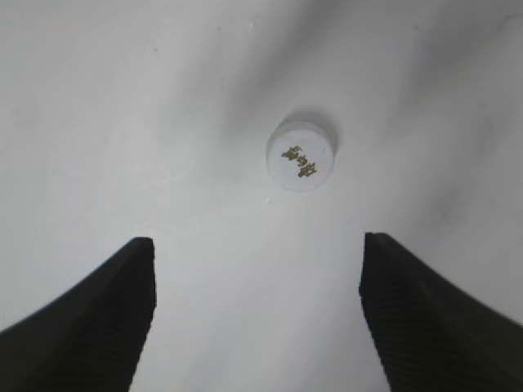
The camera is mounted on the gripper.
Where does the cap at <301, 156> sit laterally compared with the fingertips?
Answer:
right 18 millimetres
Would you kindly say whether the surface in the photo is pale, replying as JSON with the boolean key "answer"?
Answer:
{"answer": true}
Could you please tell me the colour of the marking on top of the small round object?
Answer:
Gold or brownish
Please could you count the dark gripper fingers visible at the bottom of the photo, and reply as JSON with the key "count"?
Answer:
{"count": 2}
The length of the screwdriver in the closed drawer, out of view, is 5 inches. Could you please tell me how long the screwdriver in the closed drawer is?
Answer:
The screwdriver in the closed drawer is 5 inches long.
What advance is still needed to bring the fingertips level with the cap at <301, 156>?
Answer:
51 millimetres
